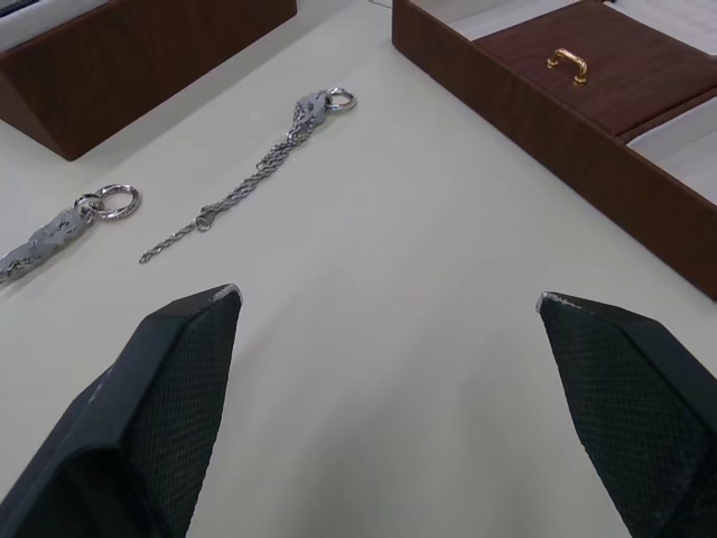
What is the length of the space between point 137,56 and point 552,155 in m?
0.198

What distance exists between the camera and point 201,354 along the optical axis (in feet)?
0.250

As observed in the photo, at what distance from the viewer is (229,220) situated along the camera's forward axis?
7.03 inches

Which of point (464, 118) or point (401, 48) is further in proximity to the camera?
point (401, 48)

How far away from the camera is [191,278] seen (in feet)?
0.532

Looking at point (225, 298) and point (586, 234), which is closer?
point (225, 298)

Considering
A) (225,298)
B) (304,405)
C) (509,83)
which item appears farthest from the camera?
(509,83)

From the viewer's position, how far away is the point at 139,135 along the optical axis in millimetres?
214

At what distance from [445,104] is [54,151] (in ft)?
0.630

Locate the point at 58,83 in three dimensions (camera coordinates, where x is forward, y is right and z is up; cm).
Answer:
(18.5, -12.8, 8.0)

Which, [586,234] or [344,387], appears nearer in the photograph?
[344,387]

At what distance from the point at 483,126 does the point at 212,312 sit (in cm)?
17.1

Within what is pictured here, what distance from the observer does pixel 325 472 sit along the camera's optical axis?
121 millimetres

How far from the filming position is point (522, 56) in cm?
19.1

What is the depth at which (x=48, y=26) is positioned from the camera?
176mm

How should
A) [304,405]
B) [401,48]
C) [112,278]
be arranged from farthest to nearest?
[401,48] → [112,278] → [304,405]

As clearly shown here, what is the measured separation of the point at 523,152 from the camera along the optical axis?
0.648 ft

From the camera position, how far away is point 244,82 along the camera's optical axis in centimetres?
23.8

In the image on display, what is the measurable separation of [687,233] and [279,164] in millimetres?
160

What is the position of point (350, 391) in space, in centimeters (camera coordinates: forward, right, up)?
(13.5, -0.3, -3.8)

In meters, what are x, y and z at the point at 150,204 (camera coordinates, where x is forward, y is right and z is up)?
(0.186, -0.089, 0.028)

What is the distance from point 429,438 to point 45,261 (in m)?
0.158

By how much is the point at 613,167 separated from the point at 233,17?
0.210 metres
